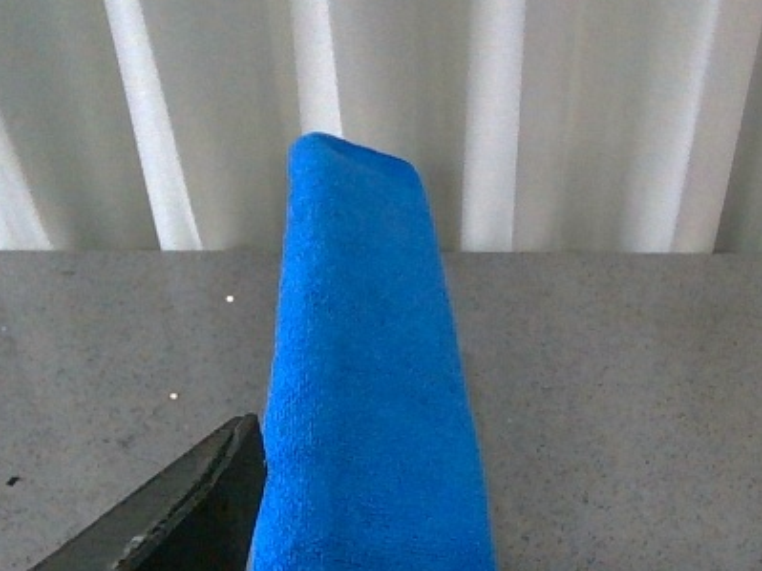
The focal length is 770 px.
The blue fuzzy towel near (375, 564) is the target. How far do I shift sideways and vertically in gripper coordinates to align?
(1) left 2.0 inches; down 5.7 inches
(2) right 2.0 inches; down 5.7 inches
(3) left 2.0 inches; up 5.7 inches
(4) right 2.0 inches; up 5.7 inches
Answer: 1
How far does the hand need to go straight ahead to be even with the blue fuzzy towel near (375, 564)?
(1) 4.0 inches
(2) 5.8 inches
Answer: 1
